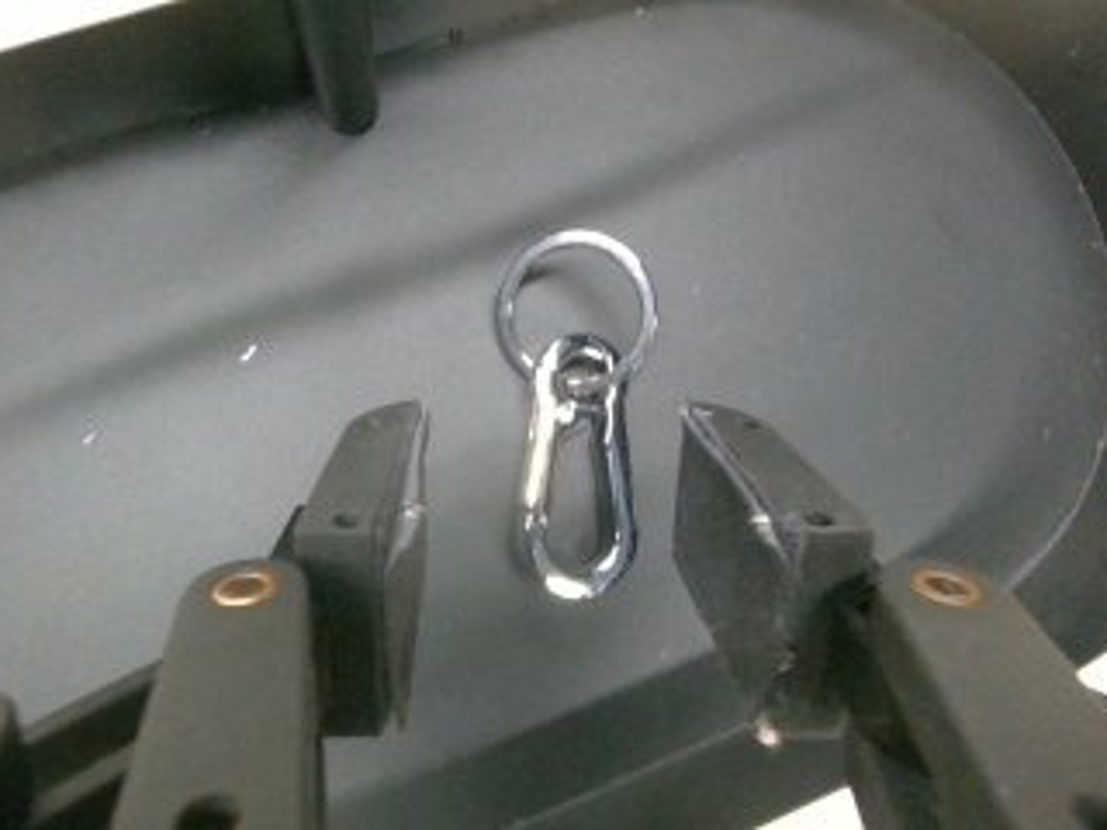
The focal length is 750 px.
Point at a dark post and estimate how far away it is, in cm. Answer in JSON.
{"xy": [340, 70], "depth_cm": 13.3}
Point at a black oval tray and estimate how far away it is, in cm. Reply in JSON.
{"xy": [870, 209], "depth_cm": 15.8}
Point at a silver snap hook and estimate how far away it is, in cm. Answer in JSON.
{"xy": [572, 510], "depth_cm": 14.6}
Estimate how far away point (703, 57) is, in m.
0.158
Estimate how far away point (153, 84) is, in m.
0.137
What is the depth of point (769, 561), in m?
0.077
